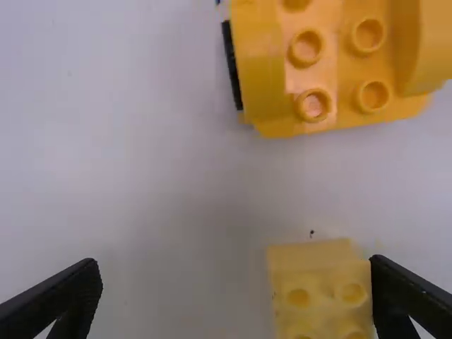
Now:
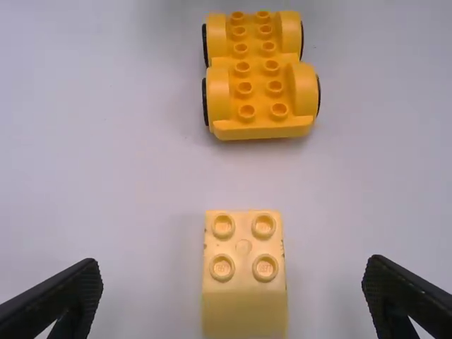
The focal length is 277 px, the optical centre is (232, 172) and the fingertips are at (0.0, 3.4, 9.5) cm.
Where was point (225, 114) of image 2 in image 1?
[274, 109]
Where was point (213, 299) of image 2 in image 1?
out of view
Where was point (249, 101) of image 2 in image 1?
[315, 71]
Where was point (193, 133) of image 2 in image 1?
[217, 110]
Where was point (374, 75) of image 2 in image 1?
out of view
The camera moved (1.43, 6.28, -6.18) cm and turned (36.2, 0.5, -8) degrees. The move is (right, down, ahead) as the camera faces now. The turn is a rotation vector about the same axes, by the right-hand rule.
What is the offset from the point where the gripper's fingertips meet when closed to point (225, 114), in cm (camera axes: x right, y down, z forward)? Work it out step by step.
Same point in image 1: (274, 109)
Lens distortion: small
With the camera's turn undone = (274, 109) rotated by (-36.2, -0.5, 8) degrees = (270, 298)
Disparity in y = 298 - 114 = 184 px
Pixels from centre = 298 - 172 = 126 px
Depth = (focal length * move down - pixels from centre * move ahead) / disparity = (277 * 6.28 - 126 * (-6.18)) / 184 = (1739.56 - (-778.68)) / 184 = 2518.24 / 184 = 13.7 cm
Right of the camera = (x - centre x) * depth / focal length = (225 - 232) * 13.7 / 277 = -0.3 cm
Down from the camera = (y - centre y) * depth / focal length = (114 - 172) * 13.7 / 277 = -2.9 cm
From the fingertips = (right, down, depth) - fingertips = (-0.3, -2.9, 13.7) - (0.0, 3.4, 9.5) = (-0.3, -6.3, 4.2) cm
Between the fingers? no
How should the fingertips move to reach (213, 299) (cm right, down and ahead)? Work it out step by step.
Same point in image 1: out of view, so can't triangulate
Estimated depth: about 9.8 cm
Right of the camera = (x - centre x) * depth / focal length = (213 - 232) * 9.8 / 277 = -0.7 cm
Down from the camera = (y - centre y) * depth / focal length = (299 - 172) * 9.8 / 277 = 4.5 cm
From the fingertips = (right, down, depth) - fingertips = (-0.7, 4.5, 9.8) - (0.0, 3.4, 9.5) = (-0.7, 1.1, 0.3) cm
Between the fingers? maybe
